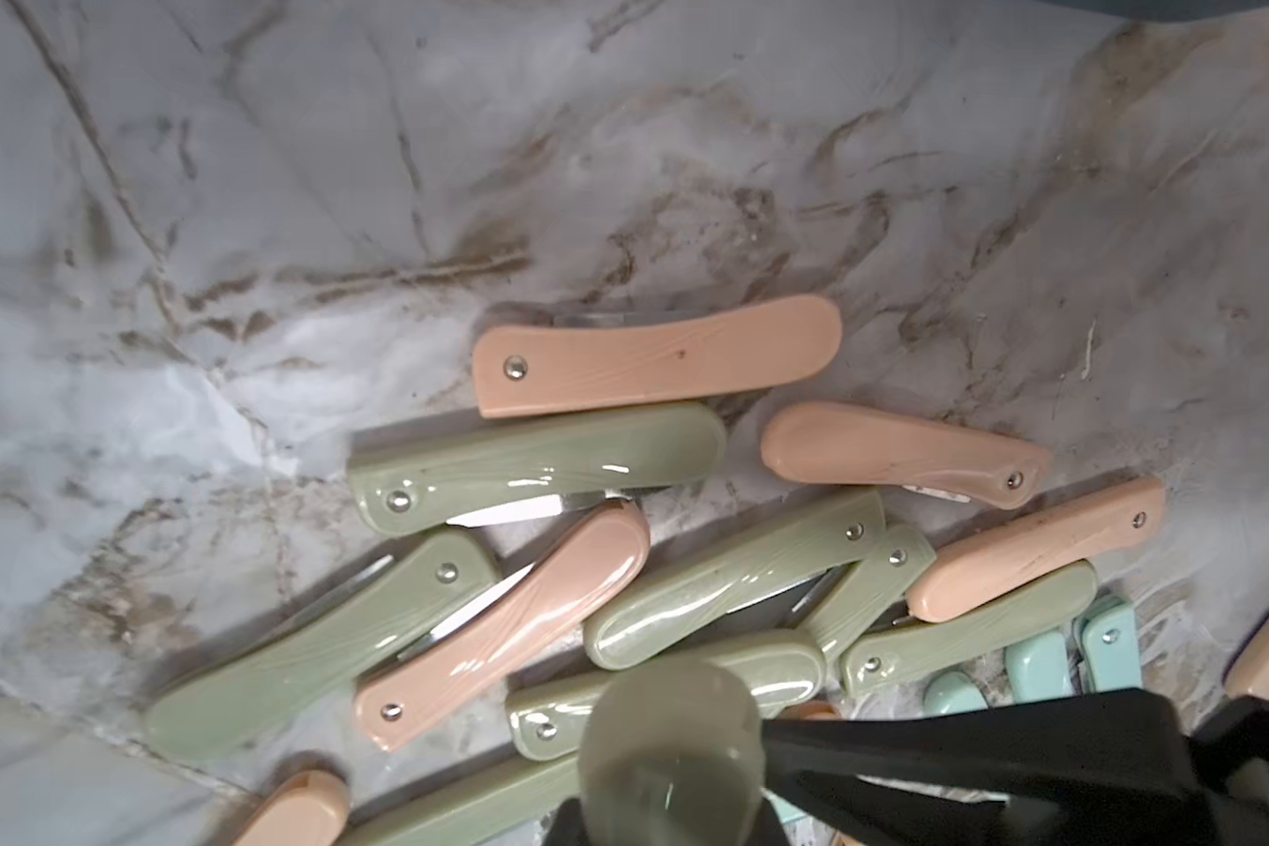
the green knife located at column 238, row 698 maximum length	99 millimetres.
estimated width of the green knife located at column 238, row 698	21 millimetres.
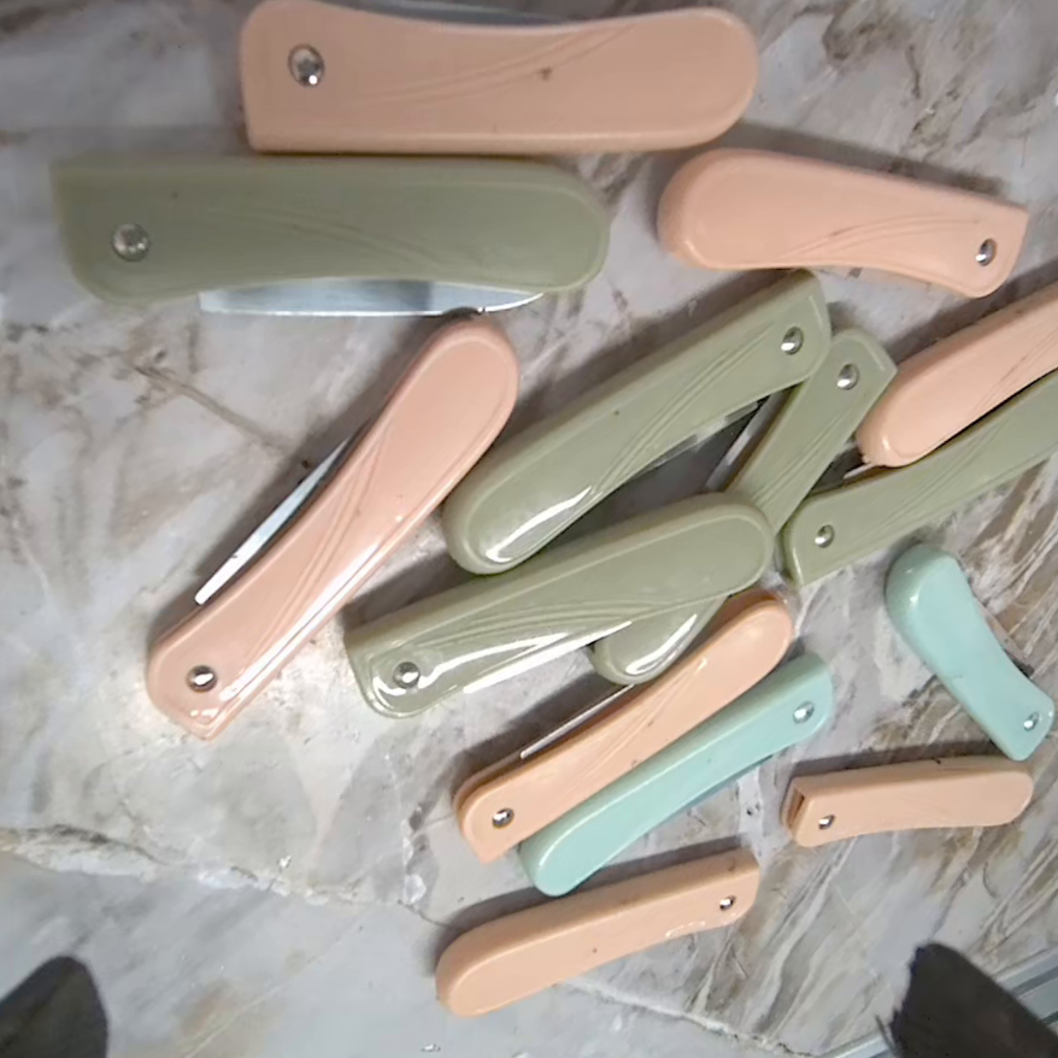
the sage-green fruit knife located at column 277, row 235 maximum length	96 millimetres.
